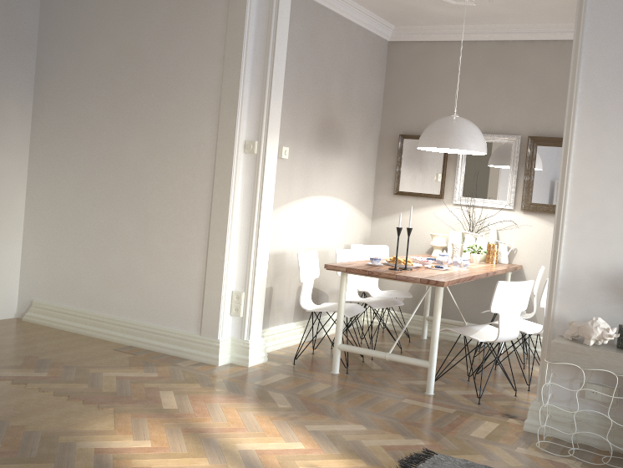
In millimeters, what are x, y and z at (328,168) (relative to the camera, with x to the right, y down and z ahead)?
(143, -544, 6130)

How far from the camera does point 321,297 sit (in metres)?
6.28

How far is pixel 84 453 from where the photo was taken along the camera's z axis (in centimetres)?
333

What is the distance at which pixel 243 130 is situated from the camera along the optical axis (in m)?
5.03

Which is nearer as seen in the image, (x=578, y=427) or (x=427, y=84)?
(x=578, y=427)

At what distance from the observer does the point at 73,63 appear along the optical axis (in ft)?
18.7

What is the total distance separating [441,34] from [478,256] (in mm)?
2055

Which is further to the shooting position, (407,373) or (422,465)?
(407,373)

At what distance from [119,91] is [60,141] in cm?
69

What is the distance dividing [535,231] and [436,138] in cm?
147

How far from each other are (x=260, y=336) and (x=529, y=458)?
2144mm

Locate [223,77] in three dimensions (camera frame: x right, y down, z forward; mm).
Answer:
(-593, -1058, 5011)

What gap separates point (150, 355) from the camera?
516 cm

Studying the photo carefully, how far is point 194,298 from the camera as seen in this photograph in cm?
517

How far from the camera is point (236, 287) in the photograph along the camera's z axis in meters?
5.15

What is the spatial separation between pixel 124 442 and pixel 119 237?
7.48ft

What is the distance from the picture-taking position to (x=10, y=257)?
593cm

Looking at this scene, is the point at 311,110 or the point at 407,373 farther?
the point at 311,110

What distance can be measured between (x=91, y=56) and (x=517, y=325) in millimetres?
3655

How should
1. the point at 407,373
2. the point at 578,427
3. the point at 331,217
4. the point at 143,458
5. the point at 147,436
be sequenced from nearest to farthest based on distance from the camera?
the point at 143,458
the point at 147,436
the point at 578,427
the point at 407,373
the point at 331,217

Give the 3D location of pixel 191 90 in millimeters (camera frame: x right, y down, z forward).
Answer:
(-829, -993, 5156)

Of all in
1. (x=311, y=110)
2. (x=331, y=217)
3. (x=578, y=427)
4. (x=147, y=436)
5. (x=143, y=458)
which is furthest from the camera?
(x=331, y=217)

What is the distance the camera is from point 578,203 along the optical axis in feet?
13.2
